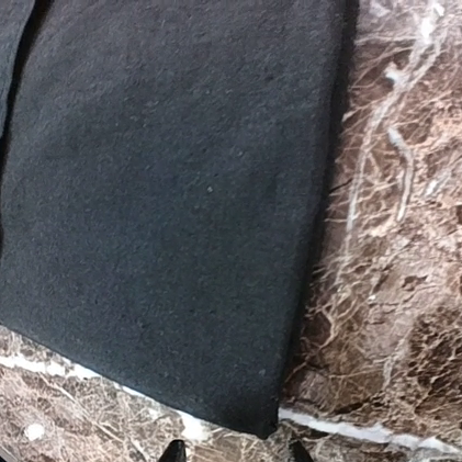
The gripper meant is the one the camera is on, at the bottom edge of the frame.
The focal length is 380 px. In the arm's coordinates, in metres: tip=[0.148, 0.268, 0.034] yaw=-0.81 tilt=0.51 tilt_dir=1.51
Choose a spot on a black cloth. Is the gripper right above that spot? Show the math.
Black cloth: pixel (135, 145)
Spot straight below the gripper: (255, 426)
Error right in the image ~ -0.037 m
Error up in the image ~ 0.088 m
Image right, in the arm's axes = (cos(yaw), sin(yaw)) = (cos(-0.81), sin(-0.81)) = (0.689, -0.724)
Image up, in the arm's axes = (-sin(yaw), cos(yaw)) = (0.724, 0.689)
Move = error right * image right + error up * image up = -0.037 * (0.689, -0.724) + 0.088 * (0.724, 0.689) = (0.038, 0.087) m
Goal = tip + move = (0.148, 0.268) + (0.038, 0.087) = (0.186, 0.355) m
Distance to move = sqrt(0.038**2 + 0.087**2) = 0.095 m
Lined up (within 0.02 m)? 0.095 >= 0.02, so no
